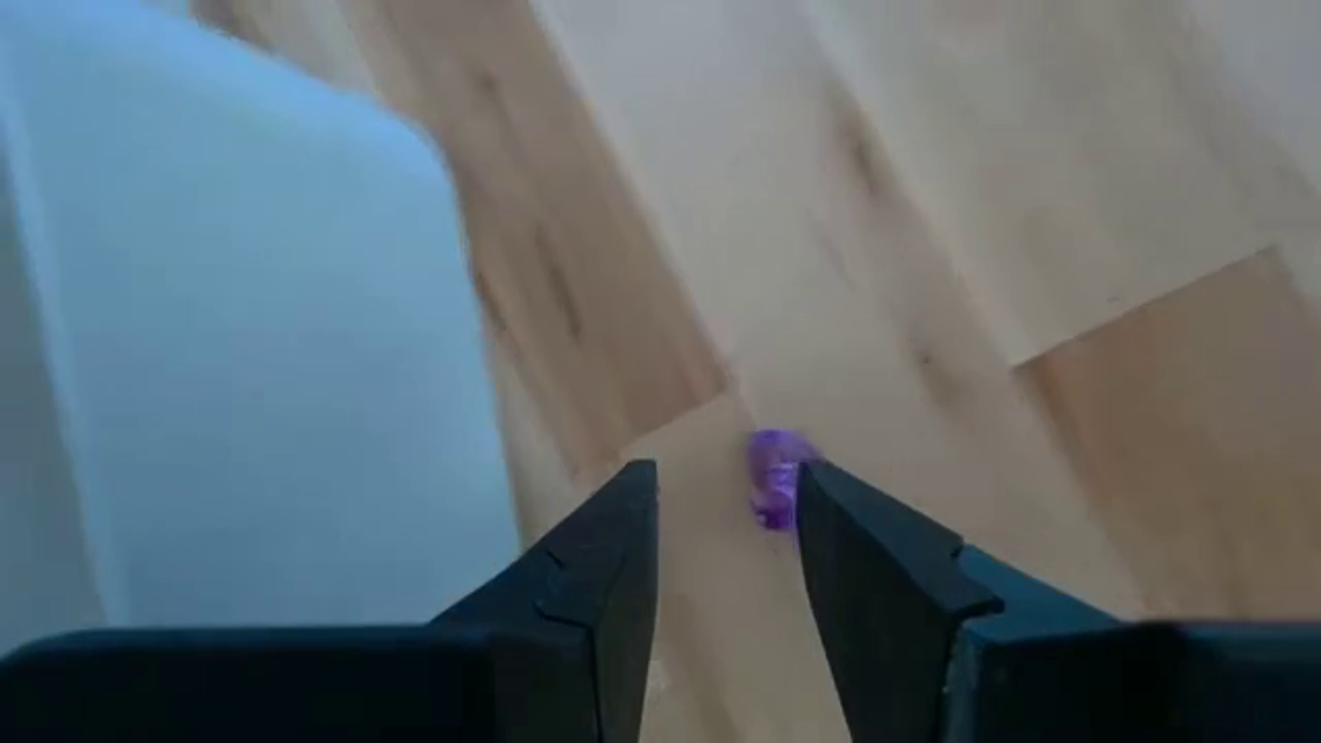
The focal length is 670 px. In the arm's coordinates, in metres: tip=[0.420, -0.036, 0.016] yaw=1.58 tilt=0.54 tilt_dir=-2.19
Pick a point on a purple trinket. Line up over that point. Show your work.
Purple trinket: at (775, 481)
Spot straight below the gripper: (774, 464)
Error right in the picture ≈ 0.000 m
Error up in the picture ≈ -0.003 m
Picture right, in the arm's axes = (cos(yaw), sin(yaw)) = (cos(1.58), sin(1.58)) = (-0.009, 1.000)
Picture up, in the arm's axes = (-sin(yaw), cos(yaw)) = (-1.000, -0.009)
Move = error right · picture right + error up · picture up = 0.000 · (-0.009, 1.000) + (-0.003) · (-1.000, -0.009) = (0.003, 0.000) m
Target = tip + move = (0.420, -0.036) + (0.003, 0.000) = (0.423, -0.036) m
Distance to move = √(0.003² + 0.000²) = 0.003 m
Lined up before the move (within 0.02 m)? 0.003 < 0.02, so yes
